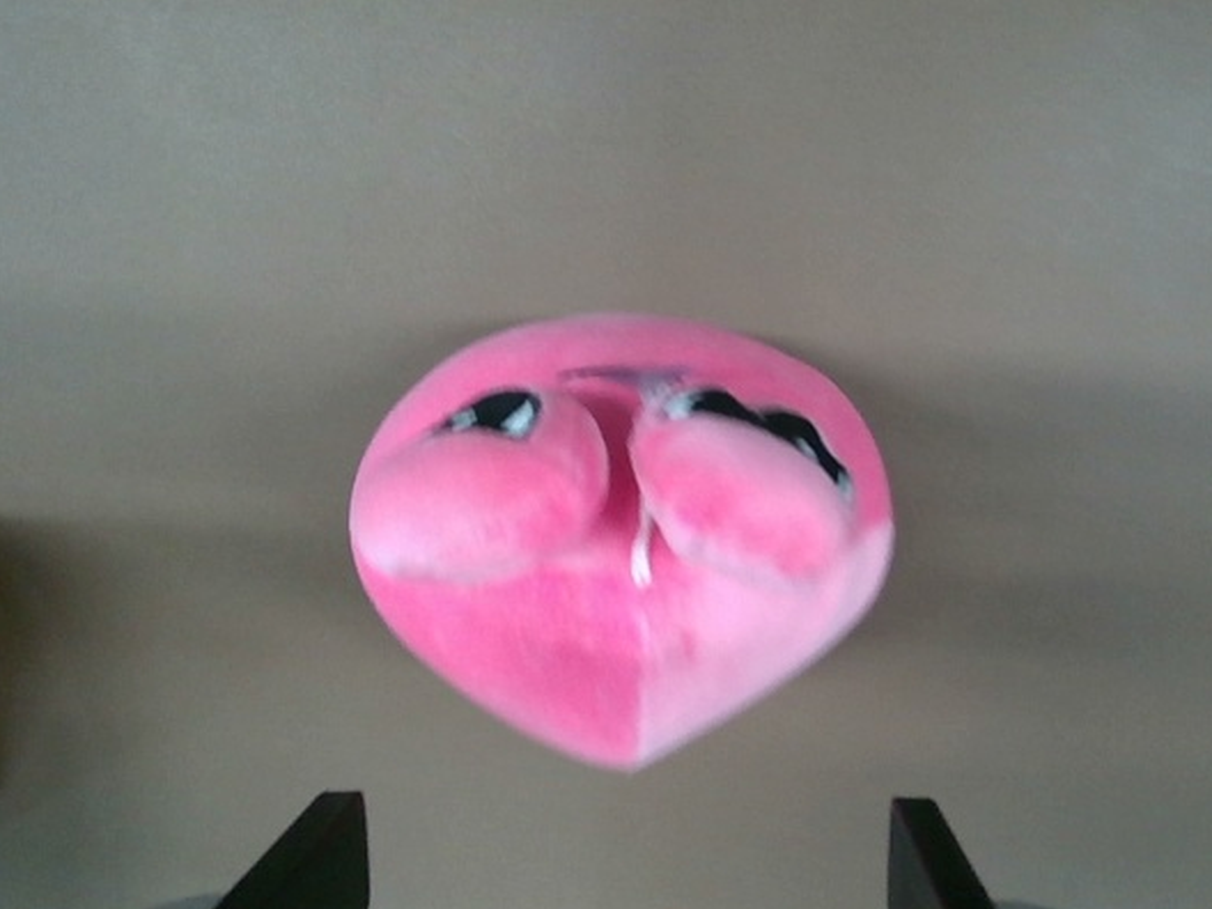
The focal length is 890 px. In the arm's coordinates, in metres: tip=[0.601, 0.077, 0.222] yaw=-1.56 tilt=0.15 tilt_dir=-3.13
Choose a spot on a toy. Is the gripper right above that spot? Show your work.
Toy: pixel (623, 515)
Where the gripper would land: (652, 649)
Offset right in the picture ≈ -0.006 m
Offset up in the picture ≈ 0.038 m
Picture right, in the arm's axes = (cos(yaw), sin(yaw)) = (cos(-1.56), sin(-1.56)) = (0.011, -1.000)
Picture up, in the arm's axes = (-sin(yaw), cos(yaw)) = (1.000, 0.011)
Move = offset right * picture right + offset up * picture up = -0.006 * (0.011, -1.000) + 0.038 * (1.000, 0.011) = (0.038, 0.006) m
New position = tip + move = (0.601, 0.077) + (0.038, 0.006) = (0.639, 0.083) m
Distance to move = sqrt(0.038^2 + 0.006^2) = 0.038 m
Lined up (within 0.02 m)? 0.038 >= 0.02, so no
